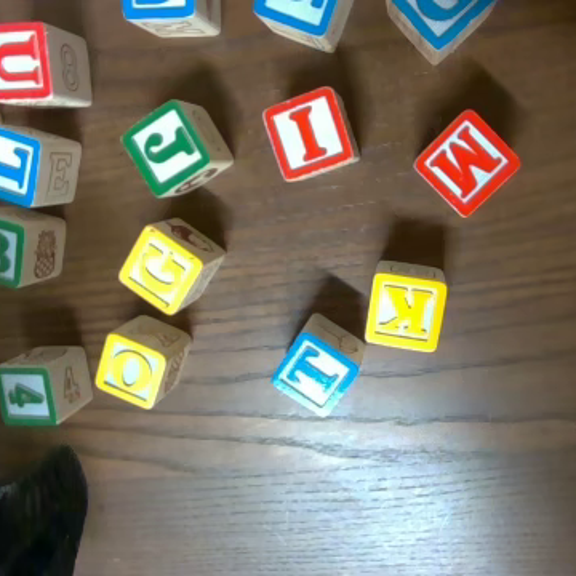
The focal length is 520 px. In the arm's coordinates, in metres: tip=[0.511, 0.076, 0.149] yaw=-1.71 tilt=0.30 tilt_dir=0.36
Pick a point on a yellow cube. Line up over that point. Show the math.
Yellow cube: pixel (410, 288)
Spot straight below the gripper: (376, 320)
Gap right in the image ≈ 0.013 m
Gap up in the image ≈ 0.014 m
Image right, in the arm's axes = (cos(yaw), sin(yaw)) = (cos(-1.71), sin(-1.71)) = (-0.139, -0.990)
Image up, in the arm's axes = (-sin(yaw), cos(yaw)) = (0.990, -0.139)
Move = gap right × image right + gap up × image up = 0.013 × (-0.139, -0.990) + 0.014 × (0.990, -0.139) = (0.012, -0.015) m
Goal = tip + move = (0.511, 0.076) + (0.012, -0.015) = (0.523, 0.061) m
Length of the move = √(0.012² + (-0.015)²) = 0.019 m
Lined up before moving (within 0.02 m)? 0.019 < 0.02, so yes
